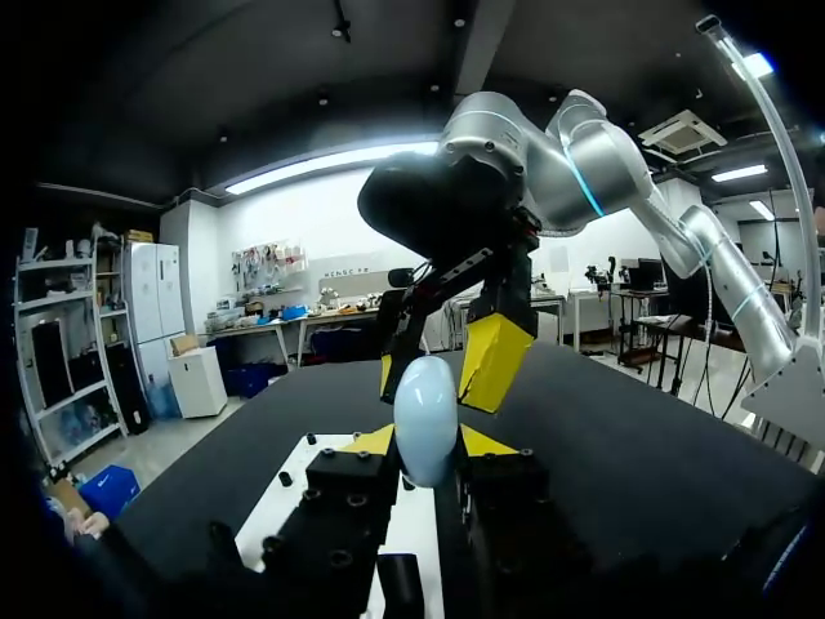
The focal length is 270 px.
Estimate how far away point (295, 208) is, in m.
2.873
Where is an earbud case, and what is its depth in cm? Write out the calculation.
Location: (426, 413)
Edge pixels: (395, 422), (458, 422)
Span in pixels = 458 − 395 = 63 px
Real span ≈ 2.4 cm
Depth = focal length × real span / span in pixels = 270 × 2.4 / 63 = 10.3 cm
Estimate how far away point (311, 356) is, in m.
2.614
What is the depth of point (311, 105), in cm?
211.6
